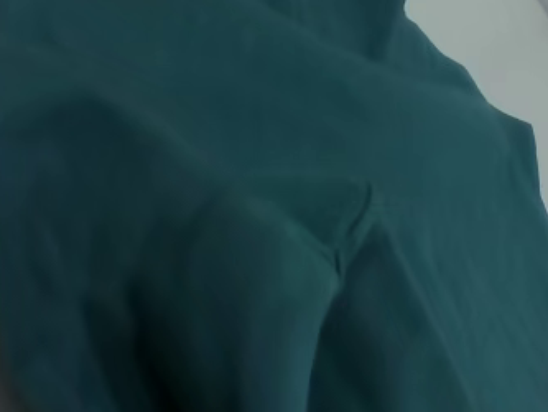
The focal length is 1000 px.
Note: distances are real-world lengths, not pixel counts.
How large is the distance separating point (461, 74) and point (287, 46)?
0.241 m

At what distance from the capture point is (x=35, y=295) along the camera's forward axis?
231 millimetres

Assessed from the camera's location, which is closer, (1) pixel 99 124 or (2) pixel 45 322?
(2) pixel 45 322

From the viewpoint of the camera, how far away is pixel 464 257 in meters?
0.516

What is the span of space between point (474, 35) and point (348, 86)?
0.340 meters

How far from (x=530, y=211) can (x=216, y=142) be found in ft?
1.215

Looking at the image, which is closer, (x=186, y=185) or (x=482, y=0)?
(x=186, y=185)

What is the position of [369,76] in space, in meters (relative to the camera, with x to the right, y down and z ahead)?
(0.047, -0.064, 0.495)

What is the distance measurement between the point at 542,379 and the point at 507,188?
145mm

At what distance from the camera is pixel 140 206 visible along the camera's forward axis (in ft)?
0.897

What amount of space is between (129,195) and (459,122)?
1.140ft

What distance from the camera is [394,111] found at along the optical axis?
0.509m

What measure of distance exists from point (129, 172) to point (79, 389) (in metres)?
0.071

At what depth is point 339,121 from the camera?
0.444m

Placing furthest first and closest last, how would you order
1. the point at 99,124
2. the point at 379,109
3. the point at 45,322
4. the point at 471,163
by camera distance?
the point at 471,163 > the point at 379,109 > the point at 99,124 > the point at 45,322

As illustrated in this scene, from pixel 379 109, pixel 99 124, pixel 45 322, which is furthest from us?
pixel 379 109

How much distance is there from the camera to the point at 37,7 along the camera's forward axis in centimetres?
28.1

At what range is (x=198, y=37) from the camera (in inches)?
14.18

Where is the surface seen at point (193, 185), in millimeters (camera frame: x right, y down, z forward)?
(-23, -6, 291)

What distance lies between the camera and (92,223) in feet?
0.848

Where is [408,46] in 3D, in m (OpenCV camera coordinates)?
(0.075, -0.089, 0.566)

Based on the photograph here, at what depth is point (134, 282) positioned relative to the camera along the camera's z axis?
261 millimetres

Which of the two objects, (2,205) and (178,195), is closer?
(2,205)
